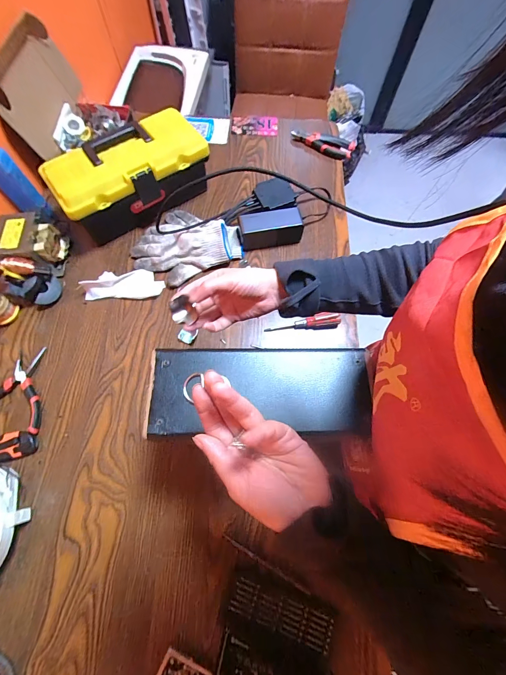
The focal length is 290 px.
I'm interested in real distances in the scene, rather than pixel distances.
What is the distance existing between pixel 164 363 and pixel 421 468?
240 mm

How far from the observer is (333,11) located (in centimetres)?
94.6

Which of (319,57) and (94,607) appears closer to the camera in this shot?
(94,607)

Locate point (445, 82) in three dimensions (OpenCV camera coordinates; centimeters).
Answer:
(101.3, -134.3, 155.2)

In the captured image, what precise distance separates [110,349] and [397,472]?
0.486 metres

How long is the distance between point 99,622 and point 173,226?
638mm

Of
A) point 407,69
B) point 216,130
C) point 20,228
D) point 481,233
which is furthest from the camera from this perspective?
point 407,69

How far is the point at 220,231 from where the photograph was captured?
57.7cm

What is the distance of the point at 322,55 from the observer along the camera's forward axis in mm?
1111

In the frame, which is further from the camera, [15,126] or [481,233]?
[15,126]

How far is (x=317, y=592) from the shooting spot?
1.300 ft

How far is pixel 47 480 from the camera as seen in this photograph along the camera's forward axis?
1.462ft

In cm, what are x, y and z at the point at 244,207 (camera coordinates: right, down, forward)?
(-1.7, -27.0, 61.2)

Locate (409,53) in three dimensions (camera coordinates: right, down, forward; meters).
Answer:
(0.764, -1.383, 1.434)

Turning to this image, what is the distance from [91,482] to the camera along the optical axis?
1.469 feet

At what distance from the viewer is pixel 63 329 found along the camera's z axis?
1.765 feet

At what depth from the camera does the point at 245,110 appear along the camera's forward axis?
3.967 ft

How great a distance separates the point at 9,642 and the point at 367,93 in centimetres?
212.0

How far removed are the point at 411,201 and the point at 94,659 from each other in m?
2.116

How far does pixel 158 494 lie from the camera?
1.463 ft

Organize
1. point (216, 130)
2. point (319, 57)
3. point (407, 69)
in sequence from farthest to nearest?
point (407, 69), point (319, 57), point (216, 130)

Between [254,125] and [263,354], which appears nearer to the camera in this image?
[263,354]

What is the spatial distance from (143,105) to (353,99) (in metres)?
0.977
